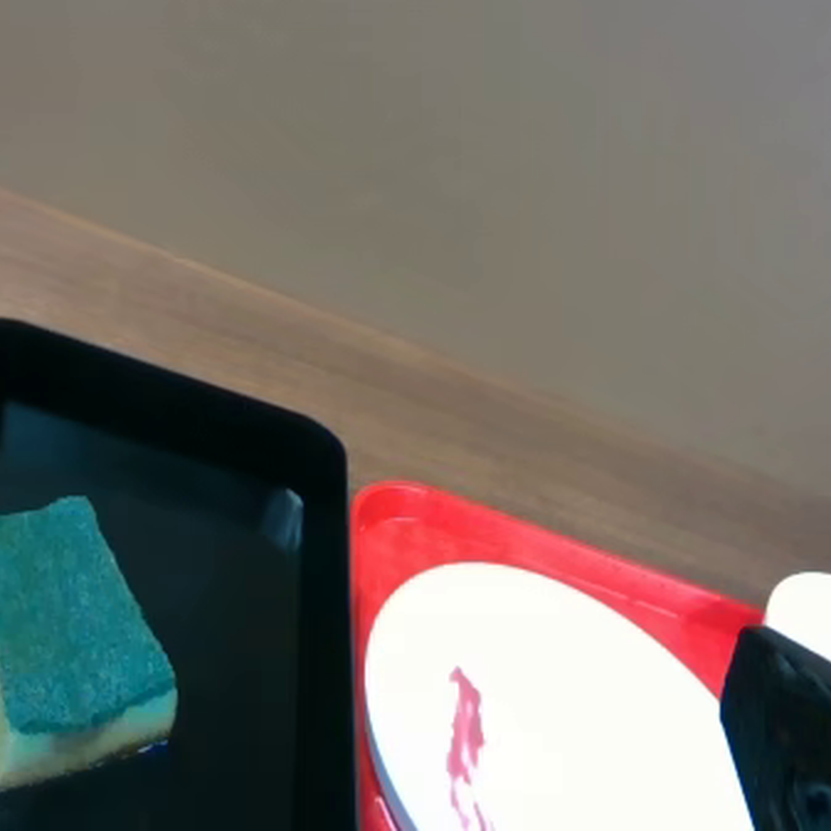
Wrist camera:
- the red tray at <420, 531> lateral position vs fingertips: 0.049 meters to the right.
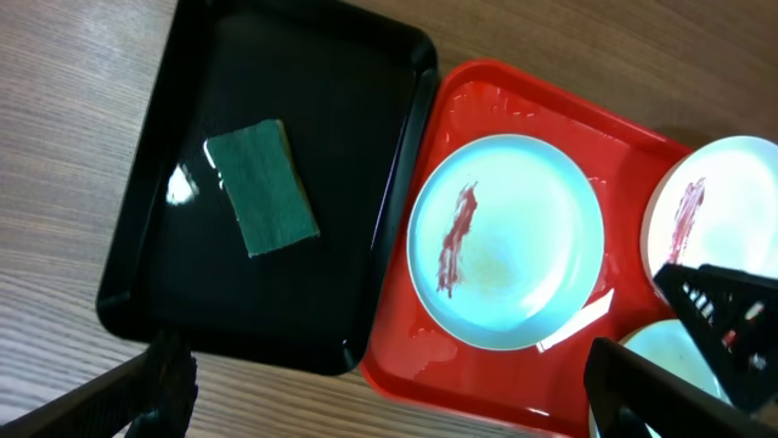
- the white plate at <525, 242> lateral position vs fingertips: 0.125 meters to the right.
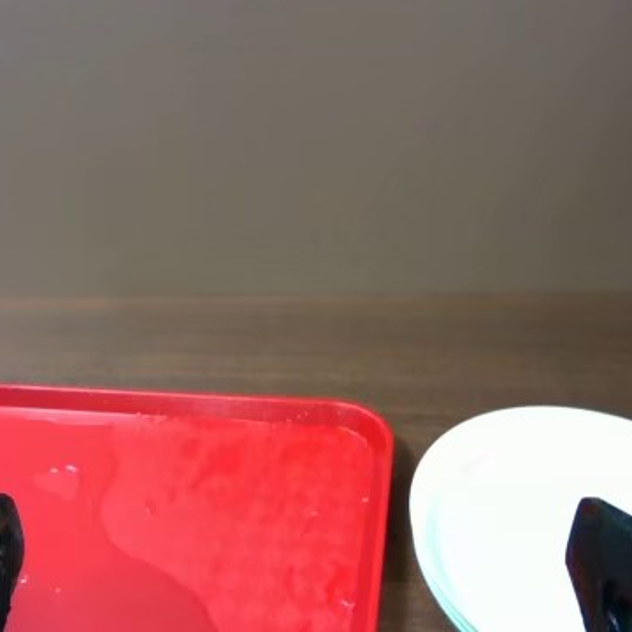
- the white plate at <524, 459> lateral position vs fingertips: 0.138 meters to the right.
